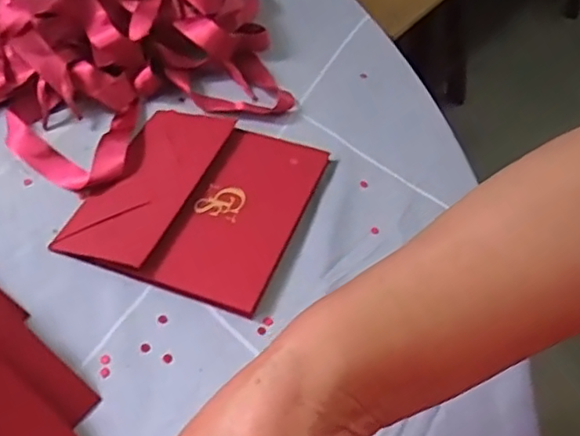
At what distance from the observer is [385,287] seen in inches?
8.65

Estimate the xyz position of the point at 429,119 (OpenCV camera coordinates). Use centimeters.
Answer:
(10.6, -7.5, 46.9)

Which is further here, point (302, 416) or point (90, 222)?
point (90, 222)

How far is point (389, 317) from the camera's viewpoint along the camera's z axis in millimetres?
214

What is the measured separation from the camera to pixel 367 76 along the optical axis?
509 mm

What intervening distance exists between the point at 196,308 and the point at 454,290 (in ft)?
0.593

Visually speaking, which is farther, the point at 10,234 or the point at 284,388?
the point at 10,234

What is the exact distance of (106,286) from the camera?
1.210ft

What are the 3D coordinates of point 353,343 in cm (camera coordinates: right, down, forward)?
(2.2, 4.2, 20.9)

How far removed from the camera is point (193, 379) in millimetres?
333

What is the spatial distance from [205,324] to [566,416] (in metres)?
0.898

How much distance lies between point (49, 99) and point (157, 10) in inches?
4.27

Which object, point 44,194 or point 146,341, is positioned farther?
point 44,194

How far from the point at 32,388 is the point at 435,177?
0.284 meters

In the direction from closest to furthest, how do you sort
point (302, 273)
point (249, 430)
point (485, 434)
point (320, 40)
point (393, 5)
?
point (249, 430) < point (485, 434) < point (302, 273) < point (320, 40) < point (393, 5)

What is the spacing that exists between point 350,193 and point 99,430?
216 mm

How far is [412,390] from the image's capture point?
22.0cm

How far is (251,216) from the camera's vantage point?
39.7 centimetres

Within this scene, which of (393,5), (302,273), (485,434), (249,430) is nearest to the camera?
(249,430)

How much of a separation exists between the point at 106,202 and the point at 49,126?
3.92 inches

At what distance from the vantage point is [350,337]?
0.688 ft

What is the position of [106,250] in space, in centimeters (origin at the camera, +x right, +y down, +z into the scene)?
(-11.0, 2.0, 37.4)

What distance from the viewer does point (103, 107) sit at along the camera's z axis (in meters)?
0.475
